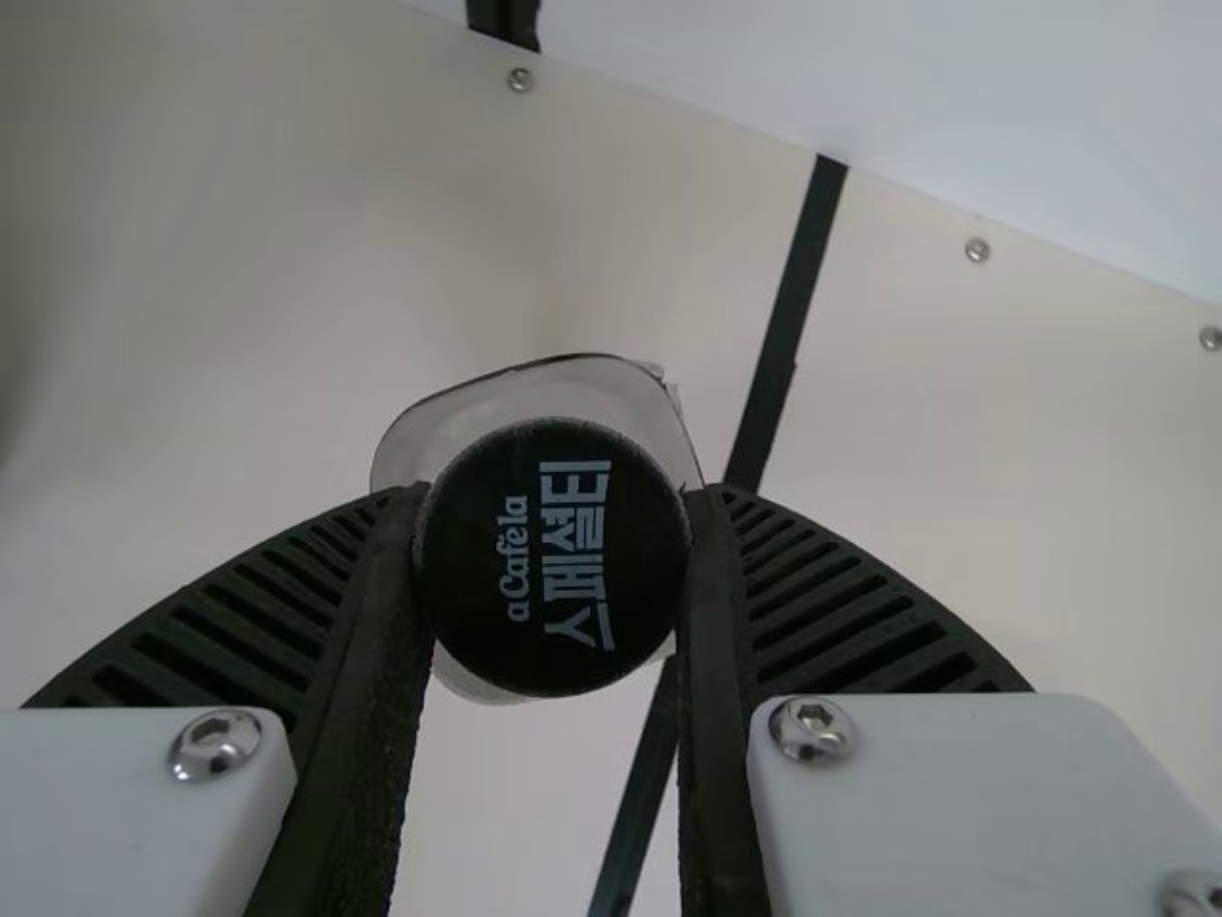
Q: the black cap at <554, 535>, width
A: 3.6 centimeters
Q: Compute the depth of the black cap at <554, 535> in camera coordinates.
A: 9.8 centimeters
